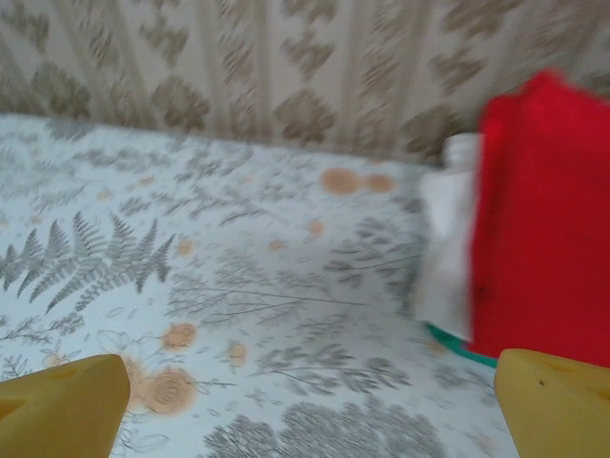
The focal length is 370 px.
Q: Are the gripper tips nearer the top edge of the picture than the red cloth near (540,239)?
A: no
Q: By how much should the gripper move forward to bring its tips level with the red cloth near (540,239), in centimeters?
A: approximately 13 cm
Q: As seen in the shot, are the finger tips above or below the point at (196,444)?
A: above
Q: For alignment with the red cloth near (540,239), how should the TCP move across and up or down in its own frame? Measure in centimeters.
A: 14 cm to the right, then 3 cm down
